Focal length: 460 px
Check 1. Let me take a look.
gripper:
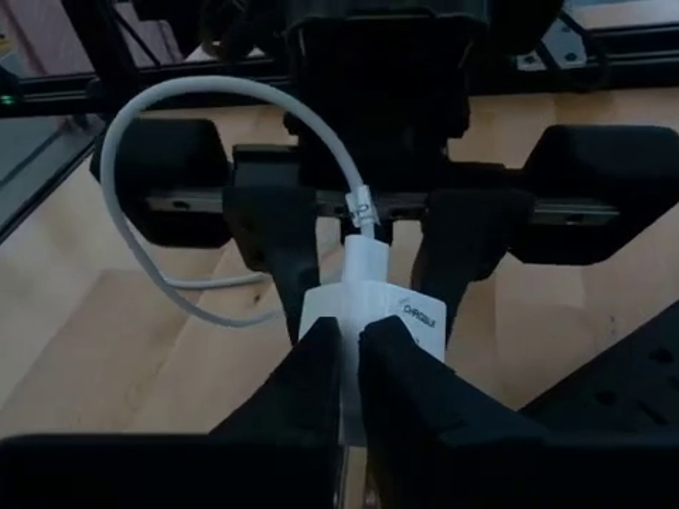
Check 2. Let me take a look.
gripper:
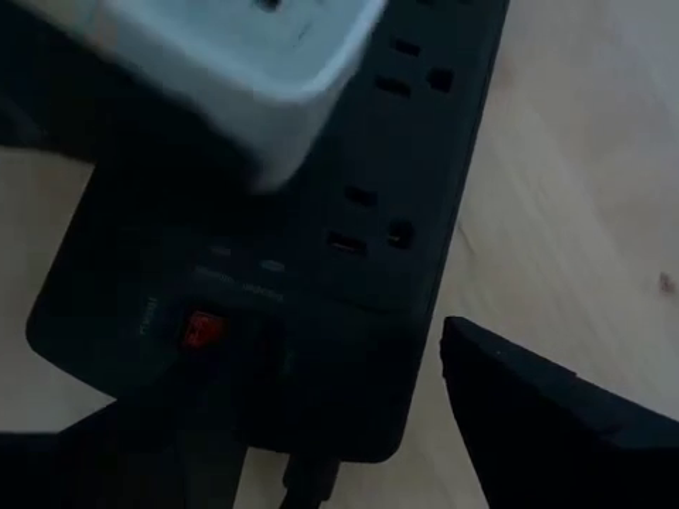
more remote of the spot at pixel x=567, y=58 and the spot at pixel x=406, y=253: The spot at pixel x=567, y=58.
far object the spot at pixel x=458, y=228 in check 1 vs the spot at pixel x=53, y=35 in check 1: The spot at pixel x=53, y=35 in check 1.
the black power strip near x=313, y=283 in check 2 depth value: 0.100 m.
